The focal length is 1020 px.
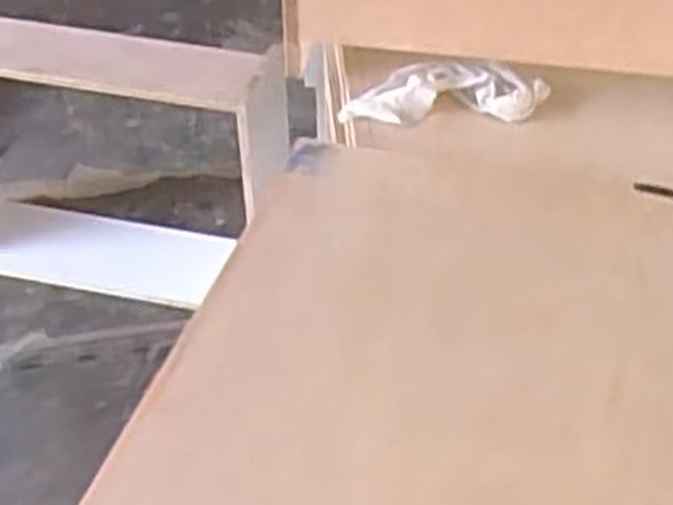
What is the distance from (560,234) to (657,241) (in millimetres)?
84

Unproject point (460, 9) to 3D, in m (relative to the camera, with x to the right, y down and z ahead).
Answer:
(0.121, -0.238, 0.990)

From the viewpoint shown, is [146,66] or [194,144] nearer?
[146,66]

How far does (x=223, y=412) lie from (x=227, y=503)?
0.075 metres

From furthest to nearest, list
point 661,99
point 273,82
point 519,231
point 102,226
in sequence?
point 102,226 → point 273,82 → point 661,99 → point 519,231

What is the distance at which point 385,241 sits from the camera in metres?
0.845

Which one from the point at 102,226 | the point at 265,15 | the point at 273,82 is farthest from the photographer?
the point at 265,15

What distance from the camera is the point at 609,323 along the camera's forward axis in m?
0.773

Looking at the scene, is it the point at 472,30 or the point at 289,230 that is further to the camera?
the point at 472,30

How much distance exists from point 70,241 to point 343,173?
1.289 m

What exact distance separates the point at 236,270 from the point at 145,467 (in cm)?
21.0

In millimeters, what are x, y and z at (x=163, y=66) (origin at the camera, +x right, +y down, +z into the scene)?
(-281, -304, 1686)

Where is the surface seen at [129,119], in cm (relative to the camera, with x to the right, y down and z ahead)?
(-47.5, -30.7, 238.5)

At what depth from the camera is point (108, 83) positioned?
5.578ft

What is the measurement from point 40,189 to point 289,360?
1586 mm

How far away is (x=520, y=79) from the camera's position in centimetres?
101.3

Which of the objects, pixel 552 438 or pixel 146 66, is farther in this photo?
pixel 146 66

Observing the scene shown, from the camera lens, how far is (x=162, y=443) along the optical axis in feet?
2.345

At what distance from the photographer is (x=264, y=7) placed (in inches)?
104.96

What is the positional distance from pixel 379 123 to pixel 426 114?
0.047 m

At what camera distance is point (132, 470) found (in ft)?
2.305

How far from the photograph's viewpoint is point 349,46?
1.041 meters

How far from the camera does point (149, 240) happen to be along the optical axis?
210.6 centimetres
